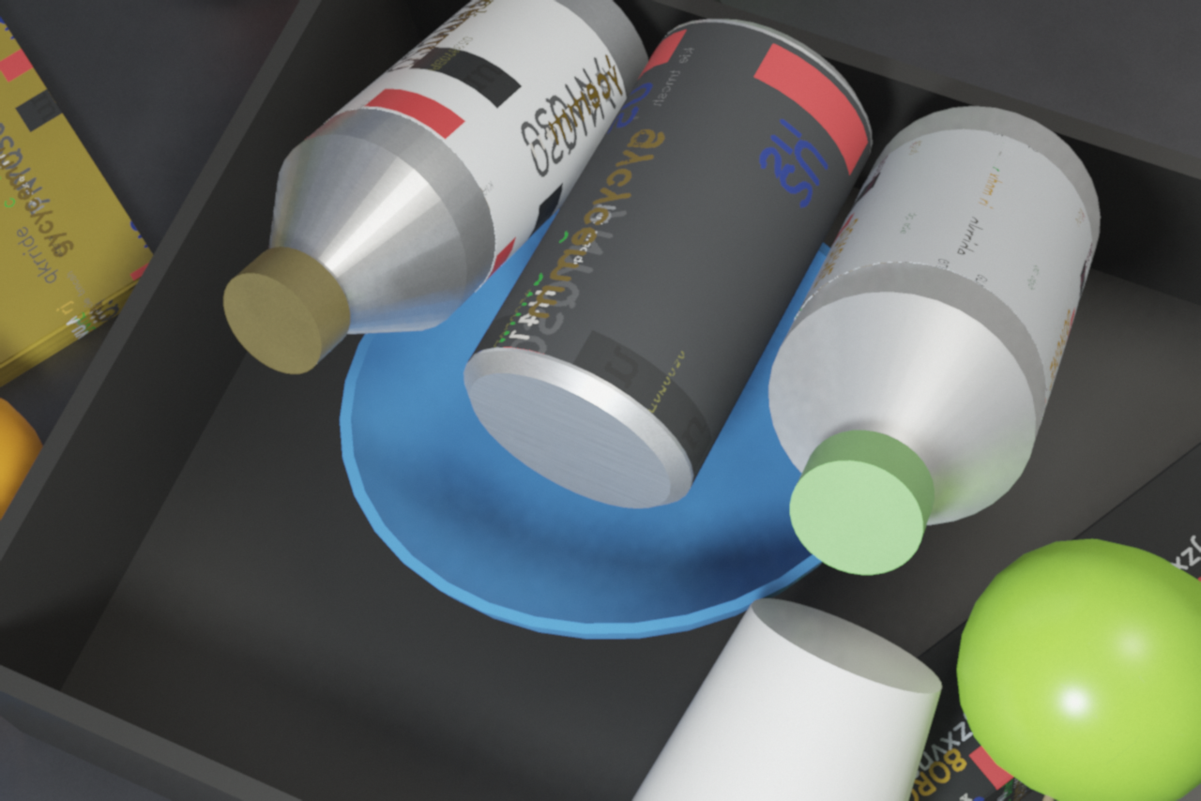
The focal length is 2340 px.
Give the depth of the surface at column 316, row 47 relative to the camera.
69.5 cm.
Give the depth of the surface at column 785, row 481 relative to the camera.
65.0 cm.
Give the depth of the surface at column 917, row 661 relative to the camera.
59.1 cm.
Give the depth of the bottle at column 933, row 334 relative to the camera.
53.2 cm.
Give the depth of the surface at column 866, row 209 relative to the camera.
59.1 cm.
Give the depth of the can at column 670, row 264 relative to the camera.
58.9 cm.
I'm trying to figure out how much farther back the surface at column 266, row 238 is than the surface at column 1038, row 753. Any idea?
15.5 cm.
